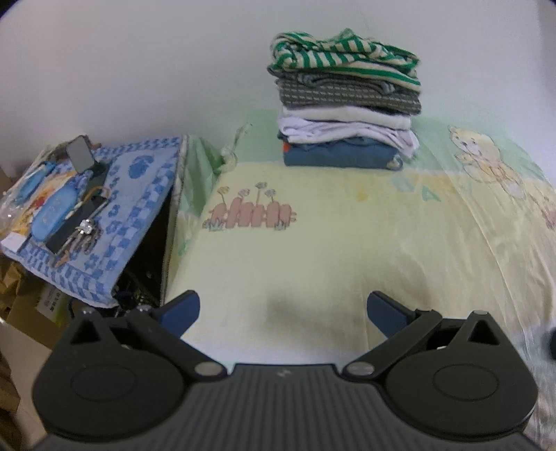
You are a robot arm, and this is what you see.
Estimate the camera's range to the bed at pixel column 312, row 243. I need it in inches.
12.6 inches
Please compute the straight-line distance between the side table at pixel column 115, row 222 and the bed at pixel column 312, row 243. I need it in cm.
35.0 centimetres
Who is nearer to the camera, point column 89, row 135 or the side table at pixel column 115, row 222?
The side table at pixel column 115, row 222
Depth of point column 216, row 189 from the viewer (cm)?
40.6 centimetres
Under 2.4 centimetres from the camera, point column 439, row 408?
No
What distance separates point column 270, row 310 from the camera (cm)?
26.4 centimetres
